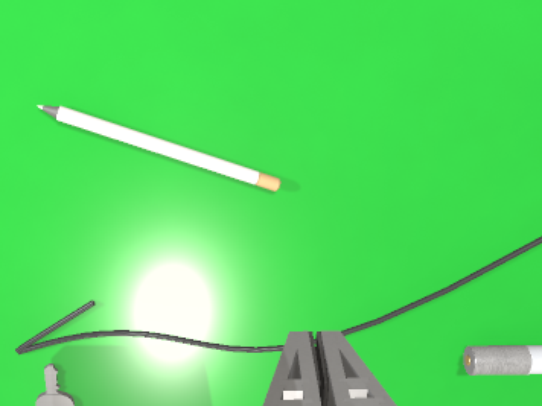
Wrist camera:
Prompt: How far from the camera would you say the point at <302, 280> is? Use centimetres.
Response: 38.5 cm.

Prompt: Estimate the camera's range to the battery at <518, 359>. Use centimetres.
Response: 41.2 cm.

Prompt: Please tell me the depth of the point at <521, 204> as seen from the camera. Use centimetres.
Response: 37.5 cm.

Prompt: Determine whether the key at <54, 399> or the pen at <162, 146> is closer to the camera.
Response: The pen.

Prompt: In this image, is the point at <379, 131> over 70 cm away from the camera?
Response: No.

